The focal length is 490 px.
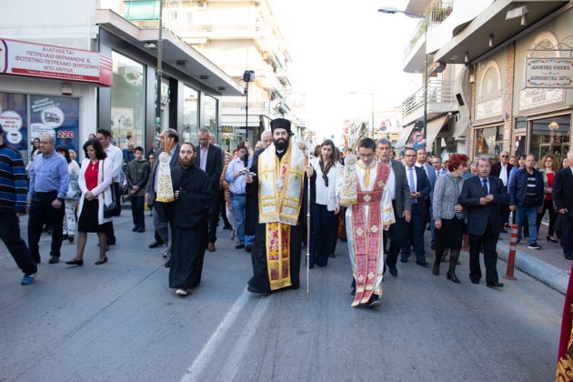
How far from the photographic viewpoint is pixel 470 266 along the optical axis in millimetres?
7121

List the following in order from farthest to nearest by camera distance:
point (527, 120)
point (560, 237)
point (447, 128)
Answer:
point (447, 128) → point (527, 120) → point (560, 237)

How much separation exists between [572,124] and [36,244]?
12.5 m

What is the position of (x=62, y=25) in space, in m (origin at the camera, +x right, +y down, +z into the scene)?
(-7.25, -5.37, 15.77)

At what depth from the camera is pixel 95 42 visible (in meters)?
15.7

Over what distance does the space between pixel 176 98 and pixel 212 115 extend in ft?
23.1

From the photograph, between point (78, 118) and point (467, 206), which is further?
point (78, 118)

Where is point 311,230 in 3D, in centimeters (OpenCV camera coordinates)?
(41, 65, 802)

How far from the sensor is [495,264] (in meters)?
6.91

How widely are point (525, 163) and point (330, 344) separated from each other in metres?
7.65

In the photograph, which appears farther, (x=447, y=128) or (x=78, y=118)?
(x=447, y=128)

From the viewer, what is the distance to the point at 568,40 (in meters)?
12.5

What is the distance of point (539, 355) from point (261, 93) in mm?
48259

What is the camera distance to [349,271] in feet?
24.7

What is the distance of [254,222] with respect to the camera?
6.27 metres

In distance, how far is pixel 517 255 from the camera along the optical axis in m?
8.84

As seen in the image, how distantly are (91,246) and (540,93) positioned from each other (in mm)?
12715

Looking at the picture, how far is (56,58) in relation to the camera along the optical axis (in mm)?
14438

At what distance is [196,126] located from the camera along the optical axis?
27422 millimetres

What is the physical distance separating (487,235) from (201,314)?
4.14 m

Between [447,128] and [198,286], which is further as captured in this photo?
[447,128]

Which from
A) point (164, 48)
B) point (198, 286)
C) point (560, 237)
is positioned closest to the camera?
point (198, 286)

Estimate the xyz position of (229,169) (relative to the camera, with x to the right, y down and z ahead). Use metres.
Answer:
(-1.08, -0.41, 9.29)
